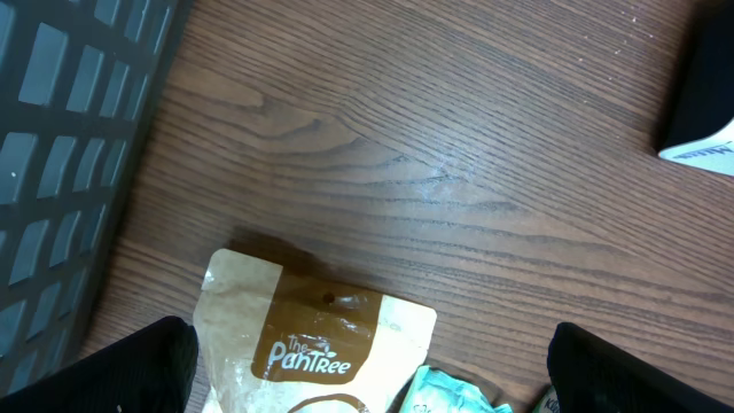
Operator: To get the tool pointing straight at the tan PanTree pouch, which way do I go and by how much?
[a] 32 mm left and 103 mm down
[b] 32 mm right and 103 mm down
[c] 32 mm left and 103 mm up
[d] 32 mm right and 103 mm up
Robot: [a]
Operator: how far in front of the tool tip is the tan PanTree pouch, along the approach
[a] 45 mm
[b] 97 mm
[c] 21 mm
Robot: [b]
